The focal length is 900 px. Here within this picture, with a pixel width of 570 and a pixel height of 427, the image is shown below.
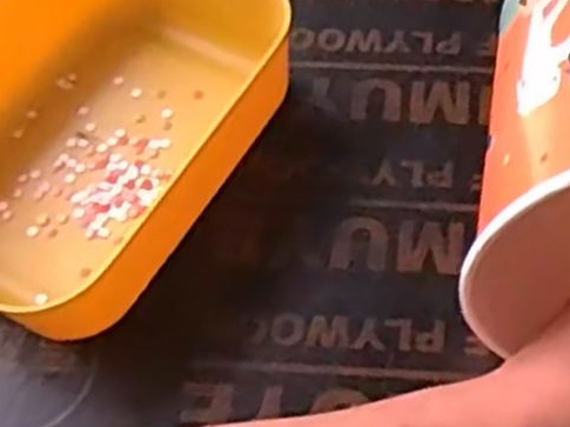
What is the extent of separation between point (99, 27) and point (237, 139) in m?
0.123

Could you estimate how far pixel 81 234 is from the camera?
441mm

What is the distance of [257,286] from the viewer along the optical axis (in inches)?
16.31

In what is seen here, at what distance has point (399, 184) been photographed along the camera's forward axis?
433 mm

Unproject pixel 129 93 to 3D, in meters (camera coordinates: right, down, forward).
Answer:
(-0.078, -0.062, 0.478)

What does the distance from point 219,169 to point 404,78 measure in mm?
115

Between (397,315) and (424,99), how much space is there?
12.1cm

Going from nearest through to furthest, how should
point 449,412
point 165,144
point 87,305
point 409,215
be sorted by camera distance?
point 449,412, point 87,305, point 409,215, point 165,144

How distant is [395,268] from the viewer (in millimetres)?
409

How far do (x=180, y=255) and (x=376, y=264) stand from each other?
0.294 feet

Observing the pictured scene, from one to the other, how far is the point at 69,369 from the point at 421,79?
0.218 m

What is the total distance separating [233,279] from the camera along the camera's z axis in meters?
0.418

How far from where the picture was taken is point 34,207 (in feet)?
1.481

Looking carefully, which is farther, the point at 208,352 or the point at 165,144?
the point at 165,144

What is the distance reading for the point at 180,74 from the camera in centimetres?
48.6

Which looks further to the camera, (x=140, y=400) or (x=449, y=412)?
(x=140, y=400)

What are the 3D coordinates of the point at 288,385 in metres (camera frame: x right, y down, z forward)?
(0.002, 0.073, 0.393)

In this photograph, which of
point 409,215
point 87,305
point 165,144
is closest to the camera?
point 87,305

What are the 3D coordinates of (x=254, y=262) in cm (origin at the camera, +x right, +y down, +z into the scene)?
(-1.3, 2.2, 42.1)

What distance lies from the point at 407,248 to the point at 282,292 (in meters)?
0.060

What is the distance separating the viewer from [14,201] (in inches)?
17.88

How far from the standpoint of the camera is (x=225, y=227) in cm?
43.2
